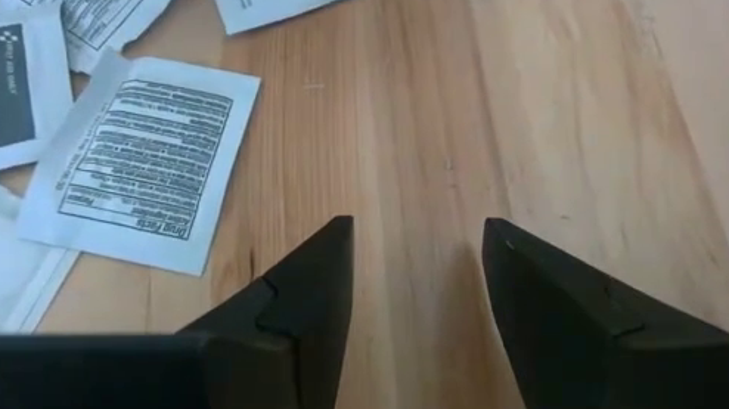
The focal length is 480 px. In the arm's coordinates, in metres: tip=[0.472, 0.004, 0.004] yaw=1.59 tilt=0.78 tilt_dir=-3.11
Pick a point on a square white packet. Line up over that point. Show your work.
Square white packet: pixel (126, 194)
Spot straight below the gripper: (422, 244)
Offset right in the image ≈ -0.078 m
Offset up in the image ≈ 0.012 m
Image right, in the arm's axes = (cos(yaw), sin(yaw)) = (cos(1.59), sin(1.59)) = (-0.019, 1.000)
Image up, in the arm's axes = (-sin(yaw), cos(yaw)) = (-1.000, -0.019)
Move = offset right × image right + offset up × image up = -0.078 × (-0.019, 1.000) + 0.012 × (-1.000, -0.019) = (-0.011, -0.078) m
New position = tip + move = (0.472, 0.004) + (-0.011, -0.078) = (0.461, -0.074) m
Distance to move = √((-0.011)² + (-0.078)²) = 0.079 m
Already lined up (within 0.02 m)? 0.079 ≥ 0.02, so no
